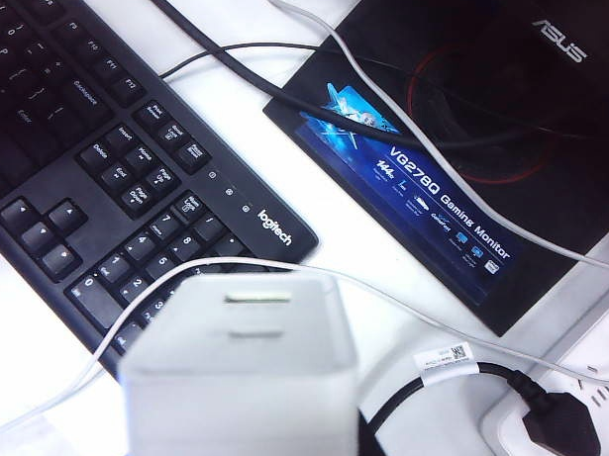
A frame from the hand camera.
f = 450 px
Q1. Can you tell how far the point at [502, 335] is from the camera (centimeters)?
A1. 31.2

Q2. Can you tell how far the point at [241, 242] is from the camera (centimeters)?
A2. 29.2

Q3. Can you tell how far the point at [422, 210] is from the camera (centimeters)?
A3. 32.7

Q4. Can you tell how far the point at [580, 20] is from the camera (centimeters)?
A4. 20.3

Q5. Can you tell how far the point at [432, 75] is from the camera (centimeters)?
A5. 35.8

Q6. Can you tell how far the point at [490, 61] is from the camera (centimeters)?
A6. 30.4

